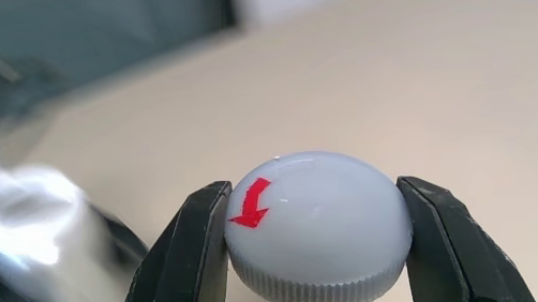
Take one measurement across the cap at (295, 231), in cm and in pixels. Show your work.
Real size ≈ 4.8 cm
Endpoints: (225, 231), (412, 231)
Size in pixels = 412 − 225 = 187 px
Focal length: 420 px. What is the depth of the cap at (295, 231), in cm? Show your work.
Depth = focal length × real size / size in pixels = 420 × 4.8 / 187 = 10.8 cm
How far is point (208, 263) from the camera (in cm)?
9.1
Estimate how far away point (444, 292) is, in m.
0.090
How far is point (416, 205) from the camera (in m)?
0.111
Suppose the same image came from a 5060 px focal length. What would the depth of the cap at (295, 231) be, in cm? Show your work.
Depth = focal length × real size / size in pixels = 5060 × 4.8 / 187 = 129.9 cm
